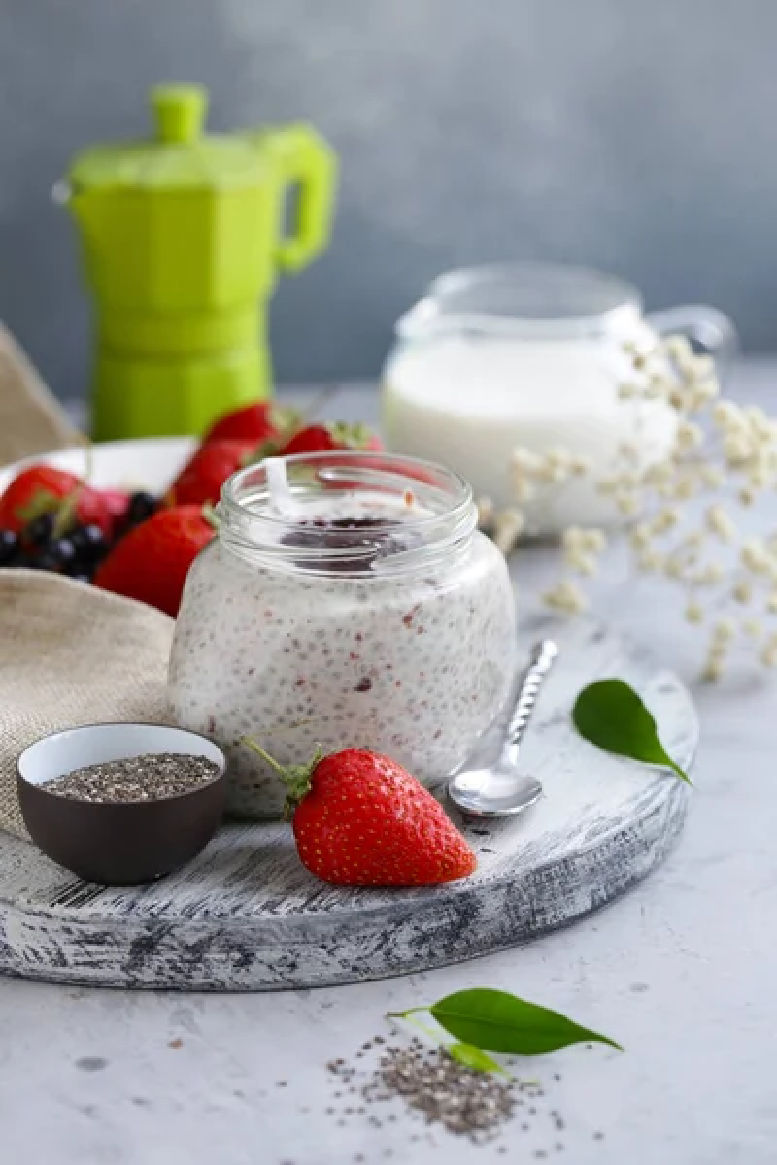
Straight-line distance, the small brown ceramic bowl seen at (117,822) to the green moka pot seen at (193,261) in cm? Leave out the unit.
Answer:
41.9
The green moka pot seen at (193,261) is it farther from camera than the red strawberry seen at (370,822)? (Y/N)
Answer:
Y
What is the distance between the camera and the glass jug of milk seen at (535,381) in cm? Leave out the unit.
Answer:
96.5
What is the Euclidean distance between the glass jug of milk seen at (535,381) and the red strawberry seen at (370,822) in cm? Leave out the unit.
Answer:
32.0
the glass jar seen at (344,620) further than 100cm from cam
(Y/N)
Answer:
N
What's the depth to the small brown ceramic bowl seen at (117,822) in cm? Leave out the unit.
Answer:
67.7
